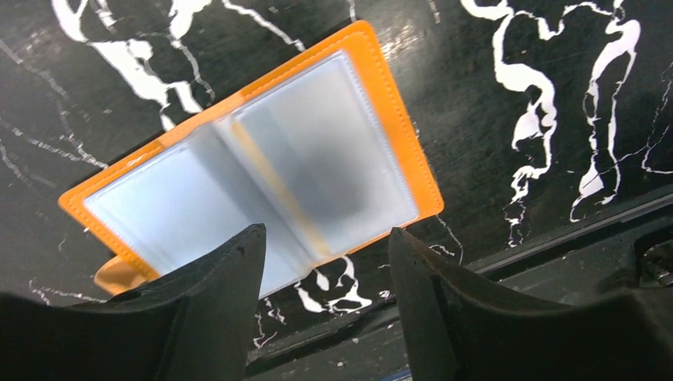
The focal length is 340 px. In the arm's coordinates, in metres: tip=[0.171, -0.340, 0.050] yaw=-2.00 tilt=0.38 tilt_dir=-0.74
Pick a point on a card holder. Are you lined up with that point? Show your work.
Card holder: at (298, 159)
Where the gripper would land: (319, 206)
Gap right in the picture ≈ -0.010 m
Gap up in the picture ≈ 0.026 m
Picture right, in the arm's axes = (cos(yaw), sin(yaw)) = (cos(-2.00), sin(-2.00)) = (-0.416, -0.909)
Picture up, in the arm's axes = (-sin(yaw), cos(yaw)) = (0.909, -0.416)
Move = gap right · picture right + gap up · picture up = -0.010 · (-0.416, -0.909) + 0.026 · (0.909, -0.416) = (0.028, -0.002) m
New position = tip + move = (0.171, -0.340) + (0.028, -0.002) = (0.199, -0.342) m
Distance to move = √(0.028² + (-0.002)²) = 0.028 m
Lined up (within 0.02 m)? 0.028 ≥ 0.02, so no
